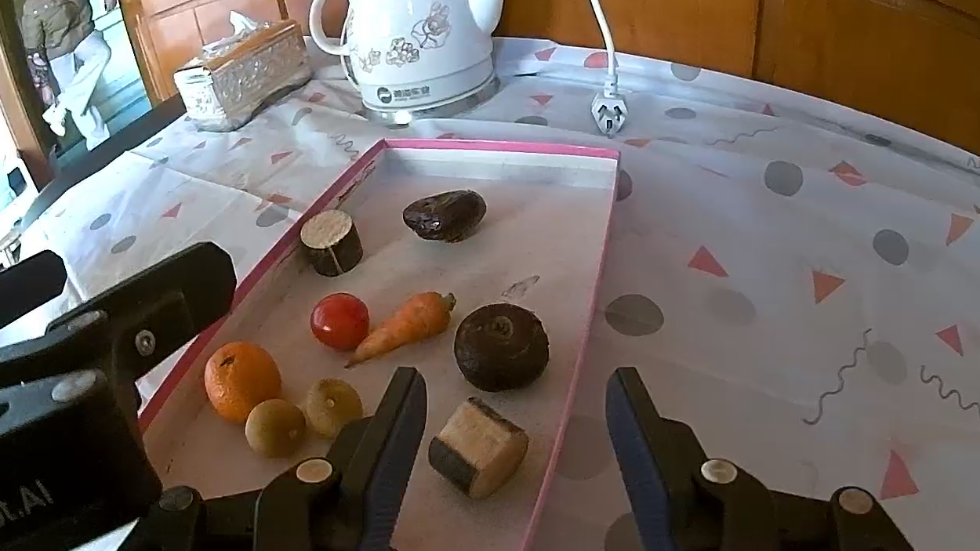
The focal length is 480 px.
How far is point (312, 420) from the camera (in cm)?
18.7
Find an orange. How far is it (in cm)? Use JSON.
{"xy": [240, 375], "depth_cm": 18.3}
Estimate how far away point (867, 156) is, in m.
0.34
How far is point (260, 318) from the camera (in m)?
0.25
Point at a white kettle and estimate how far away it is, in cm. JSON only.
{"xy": [418, 29], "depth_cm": 39.4}
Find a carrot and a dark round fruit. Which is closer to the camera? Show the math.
Carrot: at (422, 316), depth ≈ 22.6 cm
Dark round fruit: at (501, 340), depth ≈ 20.1 cm
Comparison: 20.1 < 22.6
Answer: dark round fruit
